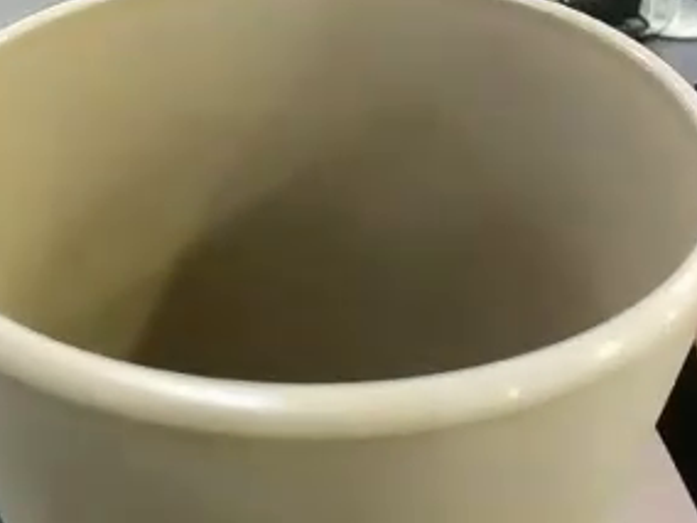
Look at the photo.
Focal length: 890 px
Between the surface at x=359, y=180 and the surface at x=180, y=453, the lens is nearest to the surface at x=180, y=453.
From the lens, the surface at x=420, y=143 is about 12.3 cm away.
Comparing the surface at x=65, y=389 and the surface at x=349, y=13, the more distant object is the surface at x=349, y=13.
The surface at x=180, y=453 and the surface at x=359, y=180 are 7.4 cm apart.
The image puts the surface at x=104, y=47 at a depth of 10.8 cm.
The segment joining the surface at x=420, y=143 and the surface at x=388, y=84 has a length of 0.9 cm.
